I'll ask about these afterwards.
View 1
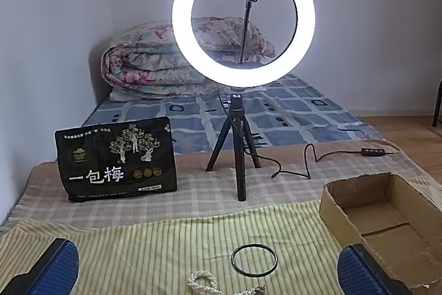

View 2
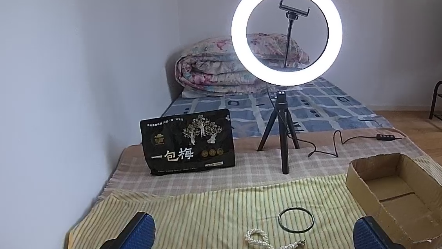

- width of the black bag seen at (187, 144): 14.8 cm
